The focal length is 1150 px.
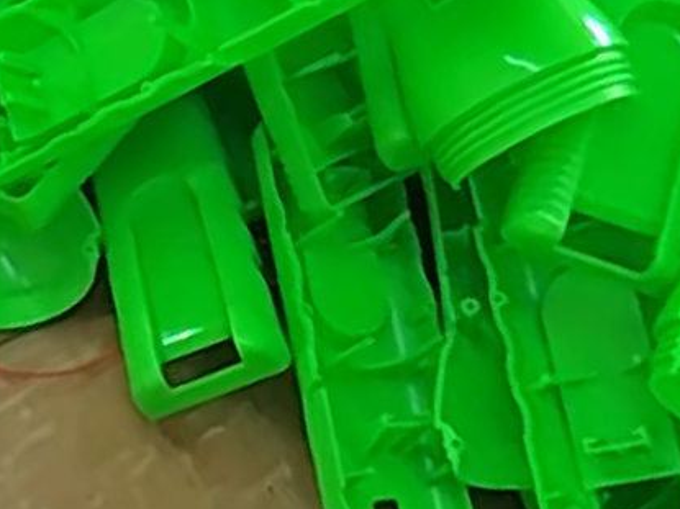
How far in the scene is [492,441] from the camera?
0.304 metres

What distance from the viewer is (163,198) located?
1.056 ft

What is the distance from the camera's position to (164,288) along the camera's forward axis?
0.307 m

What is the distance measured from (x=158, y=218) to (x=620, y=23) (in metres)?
0.133

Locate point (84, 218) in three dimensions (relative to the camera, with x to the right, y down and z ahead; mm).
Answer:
(-73, -10, 323)

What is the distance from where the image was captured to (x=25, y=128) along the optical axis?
294 mm

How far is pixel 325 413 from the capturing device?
29.2cm

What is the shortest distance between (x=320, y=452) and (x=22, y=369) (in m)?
0.094

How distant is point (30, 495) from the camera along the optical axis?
1.014 ft

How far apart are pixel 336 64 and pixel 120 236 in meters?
0.077

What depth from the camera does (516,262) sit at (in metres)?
0.294

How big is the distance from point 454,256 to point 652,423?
2.53 inches

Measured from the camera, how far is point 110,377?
328 mm

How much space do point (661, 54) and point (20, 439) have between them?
0.637 feet

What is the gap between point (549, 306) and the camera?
29.1cm

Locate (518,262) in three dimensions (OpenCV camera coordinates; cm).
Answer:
(4.4, 0.2, 29.4)

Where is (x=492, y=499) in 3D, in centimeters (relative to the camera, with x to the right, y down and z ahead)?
(3.8, 6.2, 30.2)
